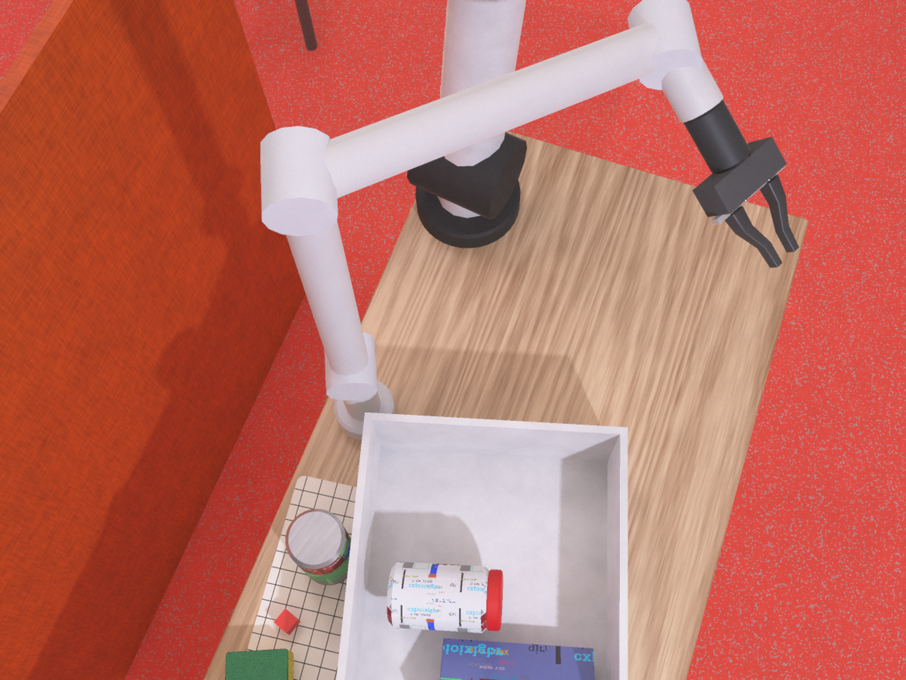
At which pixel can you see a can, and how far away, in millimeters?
[319,546], 1070 millimeters

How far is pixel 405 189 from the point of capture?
2211 millimetres

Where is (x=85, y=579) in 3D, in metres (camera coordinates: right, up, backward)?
(-0.571, -0.373, -1.531)

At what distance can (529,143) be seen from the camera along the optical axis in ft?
4.615

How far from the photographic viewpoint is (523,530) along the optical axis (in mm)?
1191

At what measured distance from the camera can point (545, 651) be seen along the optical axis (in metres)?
1.102

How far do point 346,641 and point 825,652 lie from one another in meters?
1.144

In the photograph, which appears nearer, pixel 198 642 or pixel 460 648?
pixel 460 648

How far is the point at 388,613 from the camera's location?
3.523 feet

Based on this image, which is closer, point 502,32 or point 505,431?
point 502,32

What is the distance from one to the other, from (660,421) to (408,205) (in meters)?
1.095

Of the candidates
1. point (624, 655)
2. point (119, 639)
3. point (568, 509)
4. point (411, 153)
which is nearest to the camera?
point (411, 153)

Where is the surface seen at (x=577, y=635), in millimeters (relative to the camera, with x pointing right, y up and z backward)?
(145, -342, -1143)

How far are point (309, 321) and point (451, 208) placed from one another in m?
0.847

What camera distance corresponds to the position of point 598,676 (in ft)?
3.691

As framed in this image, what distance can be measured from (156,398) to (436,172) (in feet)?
2.083

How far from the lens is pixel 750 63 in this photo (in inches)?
91.36

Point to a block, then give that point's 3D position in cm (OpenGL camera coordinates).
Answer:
[287, 622], at (-19.2, -32.6, -114.0)

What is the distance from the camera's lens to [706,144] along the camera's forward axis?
90.0 centimetres
